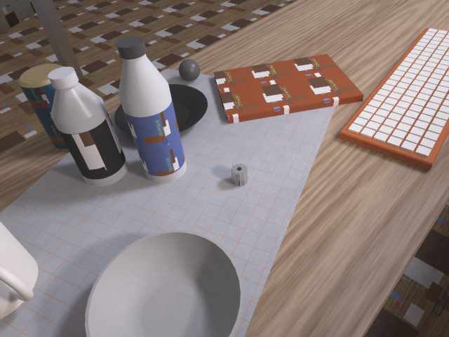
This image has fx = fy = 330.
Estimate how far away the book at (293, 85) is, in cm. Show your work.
Actual size ≈ 23.7 cm
Edges: (220, 98), (347, 76)
Size in the image = √((347 − 220)² + (98 − 76)²) = 129 px
Distance from the camera = focal length × actual size / size in the image = 330 × 23.7 / 129 = 60.6 cm
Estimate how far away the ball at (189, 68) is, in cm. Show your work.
Actual size ≈ 4.1 cm
Edges: (189, 59), (189, 81)
Size in the image = 81 − 59 = 22 px
Distance from the camera = focal length × actual size / size in the image = 330 × 4.1 / 22 = 61.5 cm
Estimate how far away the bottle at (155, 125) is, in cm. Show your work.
Actual size ≈ 19.5 cm
Edges: (125, 37), (174, 180)
Size in the image = √((174 − 125)² + (180 − 37)²) = 151 px
Distance from the camera = focal length × actual size / size in the image = 330 × 19.5 / 151 = 42.6 cm
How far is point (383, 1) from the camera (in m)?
0.895
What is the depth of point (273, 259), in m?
0.374
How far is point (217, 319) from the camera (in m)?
0.322
